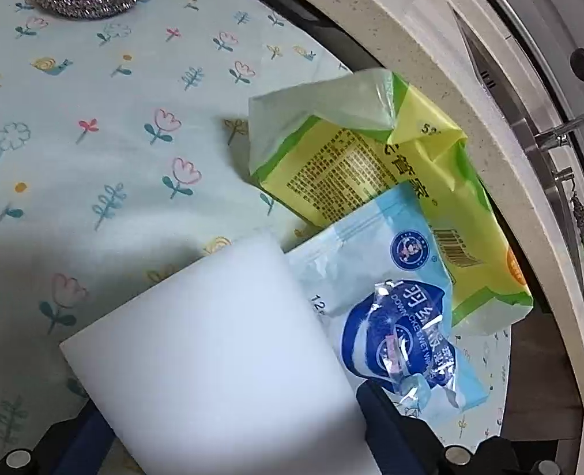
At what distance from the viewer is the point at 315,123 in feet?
0.50

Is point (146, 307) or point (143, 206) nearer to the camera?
point (146, 307)

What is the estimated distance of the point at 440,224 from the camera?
0.17m

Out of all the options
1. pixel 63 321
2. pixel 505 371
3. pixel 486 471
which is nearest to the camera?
pixel 486 471

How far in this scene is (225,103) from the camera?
19.3 centimetres

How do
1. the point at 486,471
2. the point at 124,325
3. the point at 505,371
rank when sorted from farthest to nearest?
the point at 505,371
the point at 124,325
the point at 486,471

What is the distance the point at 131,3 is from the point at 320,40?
0.17m

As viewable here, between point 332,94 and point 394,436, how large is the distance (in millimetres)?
122

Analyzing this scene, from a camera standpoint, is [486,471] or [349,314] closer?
[486,471]

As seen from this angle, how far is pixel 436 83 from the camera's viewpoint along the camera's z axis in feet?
0.90

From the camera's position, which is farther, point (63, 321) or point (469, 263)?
point (469, 263)

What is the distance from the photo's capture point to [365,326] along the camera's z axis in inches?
5.90

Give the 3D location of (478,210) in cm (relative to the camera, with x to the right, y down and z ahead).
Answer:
(8.5, -1.4, 14.6)

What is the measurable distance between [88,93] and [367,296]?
0.17m

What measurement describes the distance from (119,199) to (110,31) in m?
0.12

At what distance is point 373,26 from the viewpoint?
0.829ft

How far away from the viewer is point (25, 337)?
9.7cm

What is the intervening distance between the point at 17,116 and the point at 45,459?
5.70 inches

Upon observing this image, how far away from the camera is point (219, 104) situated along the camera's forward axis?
0.624 ft

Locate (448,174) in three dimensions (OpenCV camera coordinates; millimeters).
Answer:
(71, -30, 148)

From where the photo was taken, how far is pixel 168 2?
0.20m

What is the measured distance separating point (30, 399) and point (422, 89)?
34.3 cm

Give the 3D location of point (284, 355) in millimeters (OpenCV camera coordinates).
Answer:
(-2, 33, 97)
